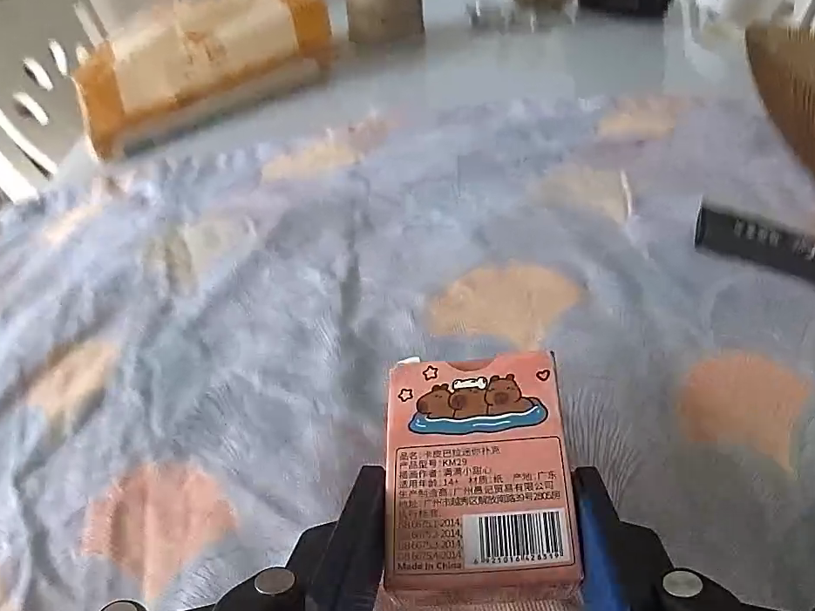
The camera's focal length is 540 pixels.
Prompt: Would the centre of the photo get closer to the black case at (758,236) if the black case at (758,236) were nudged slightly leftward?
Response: Yes.

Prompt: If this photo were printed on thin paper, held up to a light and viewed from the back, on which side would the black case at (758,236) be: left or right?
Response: Left.

